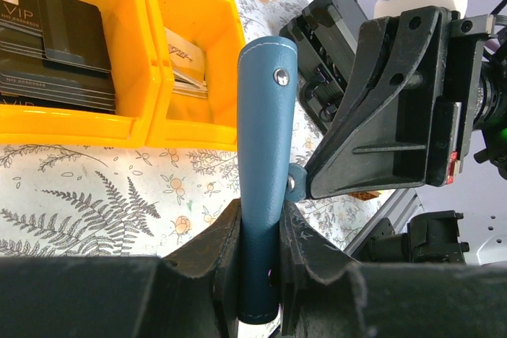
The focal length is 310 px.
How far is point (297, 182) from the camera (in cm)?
16.3
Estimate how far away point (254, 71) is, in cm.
11.5
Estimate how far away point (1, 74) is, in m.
0.239
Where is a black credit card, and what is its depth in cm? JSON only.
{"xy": [73, 29], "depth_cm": 29.2}
